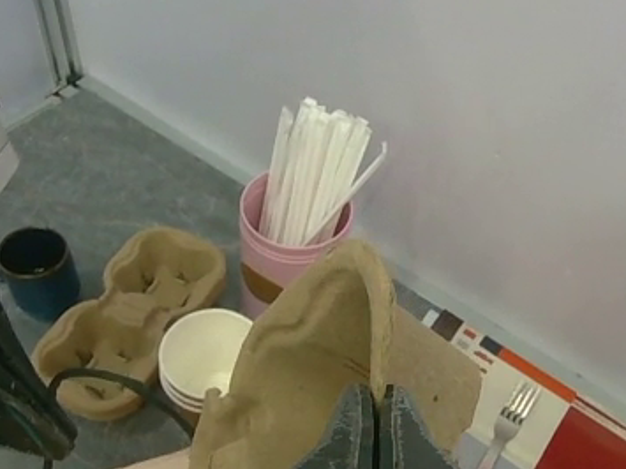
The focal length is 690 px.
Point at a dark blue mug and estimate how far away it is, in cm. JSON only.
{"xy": [36, 263], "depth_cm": 68.3}
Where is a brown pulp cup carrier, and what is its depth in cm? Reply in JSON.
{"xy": [166, 272], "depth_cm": 72.6}
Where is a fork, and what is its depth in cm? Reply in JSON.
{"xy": [522, 399], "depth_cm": 73.0}
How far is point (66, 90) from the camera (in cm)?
93.2
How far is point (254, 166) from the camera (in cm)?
87.7
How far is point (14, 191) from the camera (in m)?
0.79
